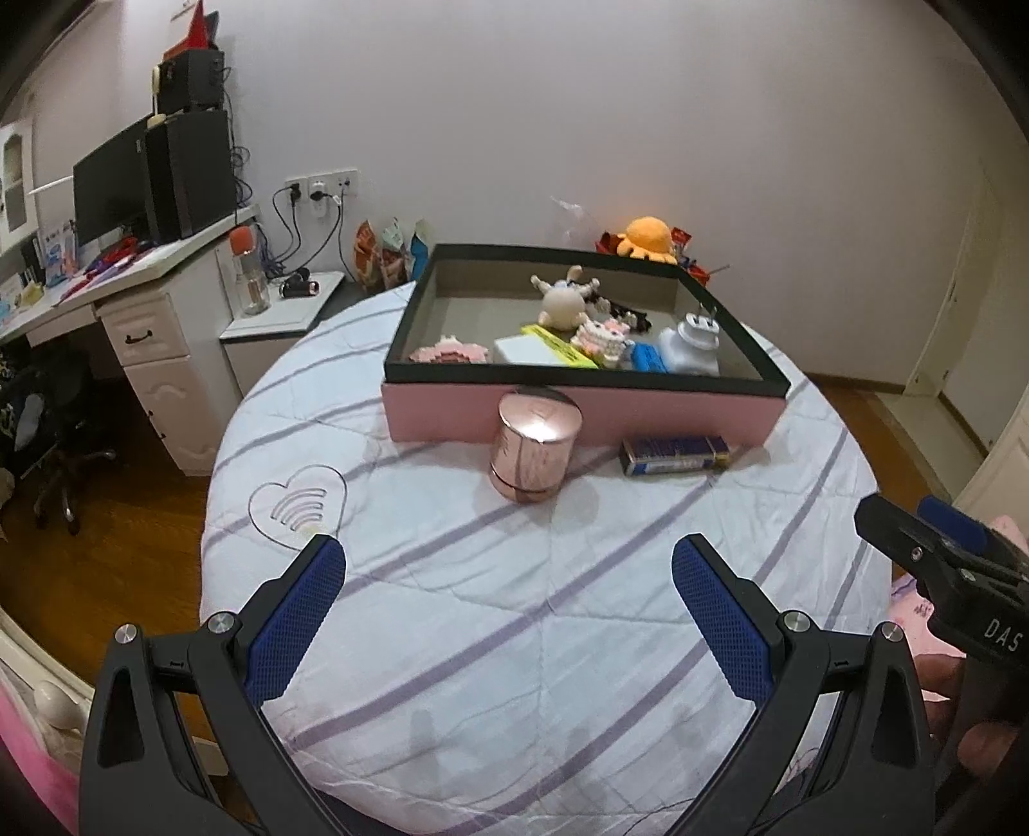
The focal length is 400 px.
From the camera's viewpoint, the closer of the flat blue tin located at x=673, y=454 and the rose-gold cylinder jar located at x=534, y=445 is the rose-gold cylinder jar.
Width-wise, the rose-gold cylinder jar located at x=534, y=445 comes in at 4 cm.
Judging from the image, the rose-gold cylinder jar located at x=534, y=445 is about 7 cm long.
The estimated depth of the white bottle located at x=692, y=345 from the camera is 29 cm.
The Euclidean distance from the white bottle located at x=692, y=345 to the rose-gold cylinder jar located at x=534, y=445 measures 18 cm.
